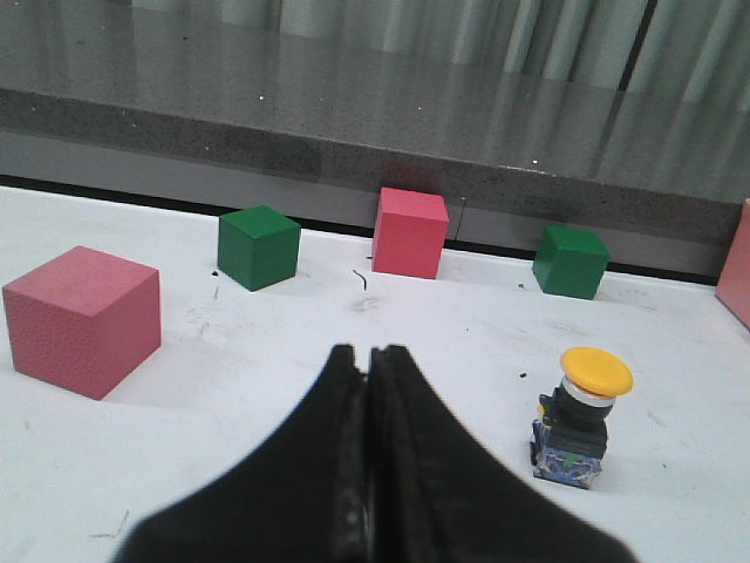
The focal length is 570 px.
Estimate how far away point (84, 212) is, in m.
0.533
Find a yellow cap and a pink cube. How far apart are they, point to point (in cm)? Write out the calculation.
Yellow cap: at (594, 370), depth ≈ 31.0 cm
Pink cube: at (82, 313), depth ≈ 30.9 cm
Gap across the image ≈ 27.5 cm
Depth gap = 31.0 - 30.9 = 0.1 cm
Total distance = √(gap across the image² + depth gap²) = √(27.5² + 0.1²) = 27.5 cm
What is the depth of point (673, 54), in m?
1.122
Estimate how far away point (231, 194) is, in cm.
56.8
